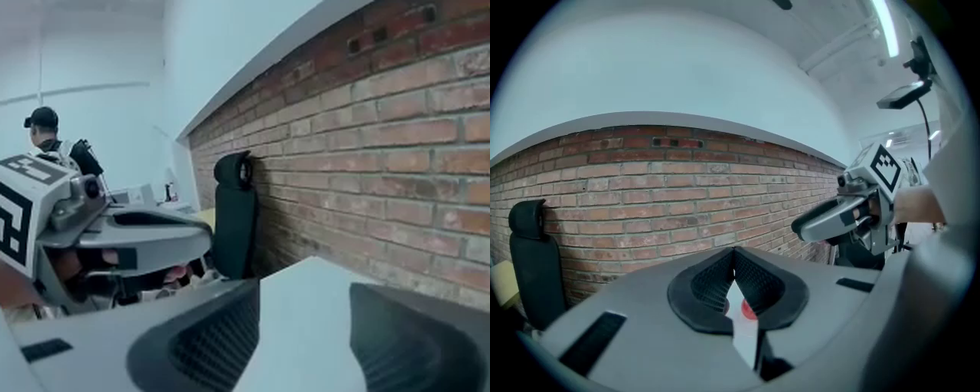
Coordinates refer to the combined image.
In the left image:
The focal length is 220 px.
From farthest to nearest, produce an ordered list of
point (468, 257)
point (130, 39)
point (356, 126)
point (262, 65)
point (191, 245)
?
point (130, 39)
point (262, 65)
point (356, 126)
point (468, 257)
point (191, 245)

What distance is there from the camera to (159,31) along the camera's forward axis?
2291 millimetres

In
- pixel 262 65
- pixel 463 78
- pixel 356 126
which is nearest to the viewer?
pixel 463 78

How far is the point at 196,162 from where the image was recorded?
2300 millimetres

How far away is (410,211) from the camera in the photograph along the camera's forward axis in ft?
1.310

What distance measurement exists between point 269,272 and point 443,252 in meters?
0.957

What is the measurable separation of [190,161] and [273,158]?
5.957 ft

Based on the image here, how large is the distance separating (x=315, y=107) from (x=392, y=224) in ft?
1.319

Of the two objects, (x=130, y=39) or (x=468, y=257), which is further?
(x=130, y=39)

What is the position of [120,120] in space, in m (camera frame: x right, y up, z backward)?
(-1.349, 0.760, -2.285)

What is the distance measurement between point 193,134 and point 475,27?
87.50 inches

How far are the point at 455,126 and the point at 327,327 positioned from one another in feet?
1.632

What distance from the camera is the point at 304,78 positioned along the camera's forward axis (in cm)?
61.7

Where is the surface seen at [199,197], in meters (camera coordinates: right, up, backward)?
(-0.503, -0.026, -2.553)

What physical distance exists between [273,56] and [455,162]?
1.866 ft

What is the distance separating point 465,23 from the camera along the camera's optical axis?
0.193 metres

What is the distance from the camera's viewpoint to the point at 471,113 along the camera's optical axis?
0.781 feet

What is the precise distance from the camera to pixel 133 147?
7.734ft

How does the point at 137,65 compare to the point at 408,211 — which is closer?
the point at 408,211

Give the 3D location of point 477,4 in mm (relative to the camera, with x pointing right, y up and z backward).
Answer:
(362, 323, -161)

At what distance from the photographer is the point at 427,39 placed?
26.8cm

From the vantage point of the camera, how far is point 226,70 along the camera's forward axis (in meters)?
0.797

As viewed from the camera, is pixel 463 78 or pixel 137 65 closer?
pixel 463 78
